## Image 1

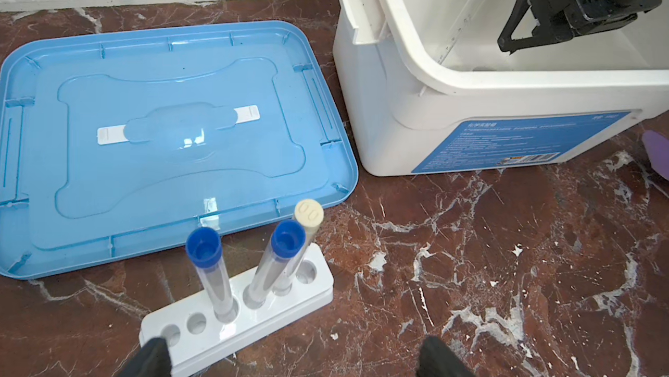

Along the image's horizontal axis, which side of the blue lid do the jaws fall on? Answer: Right
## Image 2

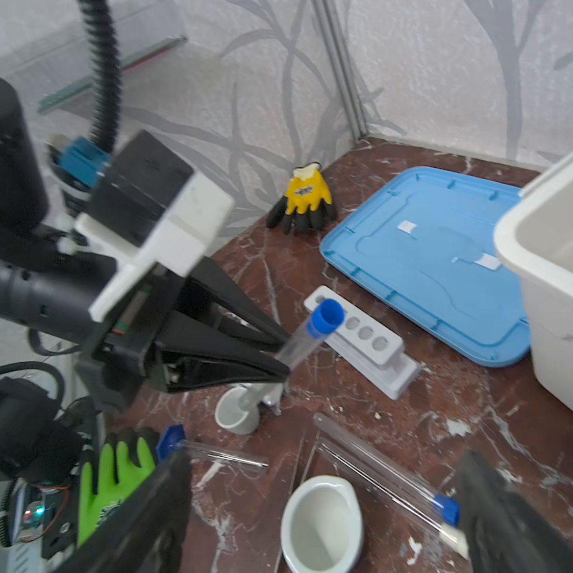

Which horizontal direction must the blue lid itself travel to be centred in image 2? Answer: Left
